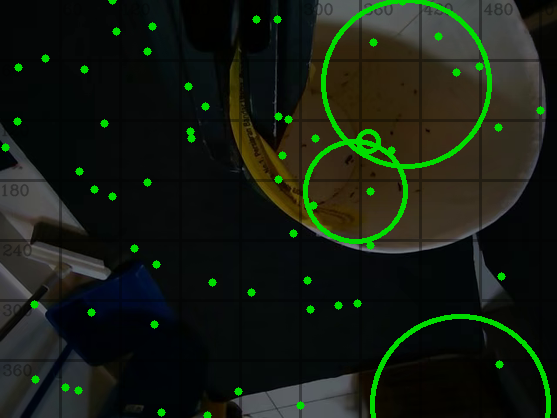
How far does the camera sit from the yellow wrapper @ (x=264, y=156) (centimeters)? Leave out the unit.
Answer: 7.4
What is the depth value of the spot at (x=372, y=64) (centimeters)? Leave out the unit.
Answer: 13.4
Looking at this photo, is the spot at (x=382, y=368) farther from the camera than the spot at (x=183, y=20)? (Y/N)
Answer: Y
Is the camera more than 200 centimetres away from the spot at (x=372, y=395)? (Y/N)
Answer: N
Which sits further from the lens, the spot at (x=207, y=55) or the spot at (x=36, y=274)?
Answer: spot at (x=36, y=274)
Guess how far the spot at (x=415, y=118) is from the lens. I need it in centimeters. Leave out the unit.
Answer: 12.9
